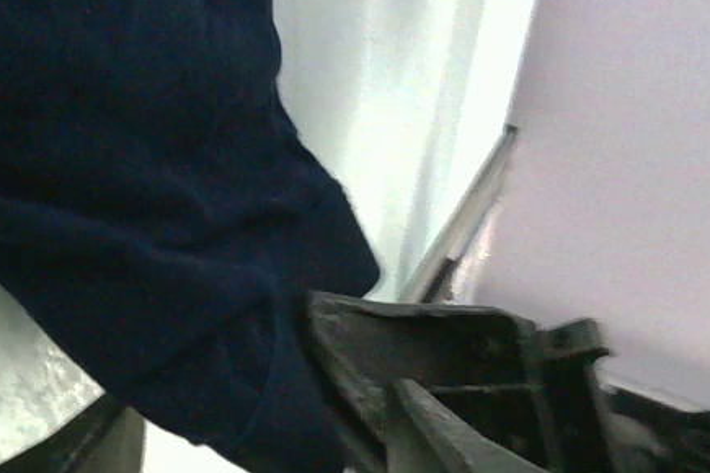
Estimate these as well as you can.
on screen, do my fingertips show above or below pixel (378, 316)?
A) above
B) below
B
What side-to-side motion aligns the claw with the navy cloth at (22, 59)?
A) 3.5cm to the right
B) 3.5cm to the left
B
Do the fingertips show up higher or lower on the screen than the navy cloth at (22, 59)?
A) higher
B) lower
B
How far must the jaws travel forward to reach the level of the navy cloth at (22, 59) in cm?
1.2cm.
